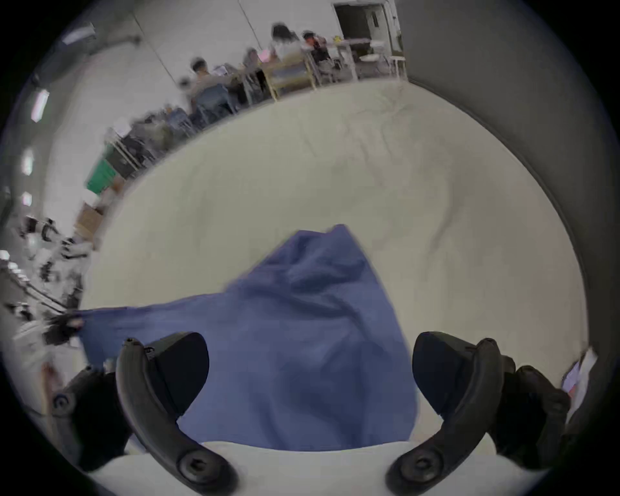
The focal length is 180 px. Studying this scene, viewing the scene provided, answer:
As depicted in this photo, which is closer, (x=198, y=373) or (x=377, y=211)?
(x=198, y=373)

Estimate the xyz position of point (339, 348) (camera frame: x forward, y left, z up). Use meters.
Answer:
(0.169, -0.031, -0.102)

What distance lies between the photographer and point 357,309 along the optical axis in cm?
18.8

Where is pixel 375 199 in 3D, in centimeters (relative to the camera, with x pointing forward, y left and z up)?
(26.0, -9.9, 7.4)

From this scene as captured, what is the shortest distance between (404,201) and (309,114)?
1.450 feet

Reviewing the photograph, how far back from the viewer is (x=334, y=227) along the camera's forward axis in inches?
10.01

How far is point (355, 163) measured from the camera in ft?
1.017

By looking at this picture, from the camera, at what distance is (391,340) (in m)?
0.165

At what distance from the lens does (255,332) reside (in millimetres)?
202

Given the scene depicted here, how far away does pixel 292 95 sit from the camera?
0.673m

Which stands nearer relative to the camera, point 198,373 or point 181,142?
point 198,373

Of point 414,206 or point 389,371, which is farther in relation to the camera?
point 414,206

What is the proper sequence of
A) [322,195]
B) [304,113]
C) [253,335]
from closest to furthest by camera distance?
[253,335] → [322,195] → [304,113]

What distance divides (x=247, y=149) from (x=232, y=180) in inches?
5.46

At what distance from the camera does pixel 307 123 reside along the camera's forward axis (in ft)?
1.458

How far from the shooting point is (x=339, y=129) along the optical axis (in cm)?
38.7

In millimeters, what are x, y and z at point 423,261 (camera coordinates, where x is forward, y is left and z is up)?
(199, -140, -17)

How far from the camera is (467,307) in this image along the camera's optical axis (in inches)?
6.20

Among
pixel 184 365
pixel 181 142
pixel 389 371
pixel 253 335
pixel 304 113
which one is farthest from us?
pixel 181 142

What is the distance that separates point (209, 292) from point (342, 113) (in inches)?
21.74

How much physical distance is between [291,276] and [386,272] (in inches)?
4.49

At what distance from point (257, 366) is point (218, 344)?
0.068 m

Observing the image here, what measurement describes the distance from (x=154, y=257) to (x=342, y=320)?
0.442 meters
